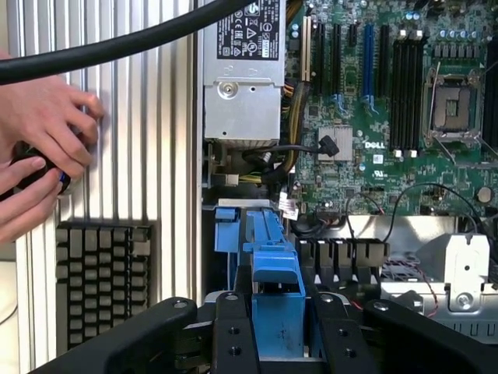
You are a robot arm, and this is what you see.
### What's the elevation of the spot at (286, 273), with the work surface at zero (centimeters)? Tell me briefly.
Relative to the work surface, the height of the spot at (286, 273) is 30.6 centimeters.

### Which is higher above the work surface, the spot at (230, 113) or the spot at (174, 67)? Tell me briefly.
The one that's higher is the spot at (230, 113).

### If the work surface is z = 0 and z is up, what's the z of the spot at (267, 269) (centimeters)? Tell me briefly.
The spot at (267, 269) is 30.7 centimeters above the work surface.

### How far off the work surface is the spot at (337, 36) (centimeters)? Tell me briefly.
Relative to the work surface, the height of the spot at (337, 36) is 2.3 centimeters.

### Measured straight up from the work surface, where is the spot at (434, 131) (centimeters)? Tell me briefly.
The spot at (434, 131) is 1.7 centimeters above the work surface.

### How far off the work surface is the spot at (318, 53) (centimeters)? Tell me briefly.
Relative to the work surface, the height of the spot at (318, 53) is 2.3 centimeters.

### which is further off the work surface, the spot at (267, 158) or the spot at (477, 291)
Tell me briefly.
The one that's higher is the spot at (477, 291).

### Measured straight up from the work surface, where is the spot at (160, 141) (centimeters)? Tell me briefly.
Relative to the work surface, the height of the spot at (160, 141) is 0.0 centimeters.

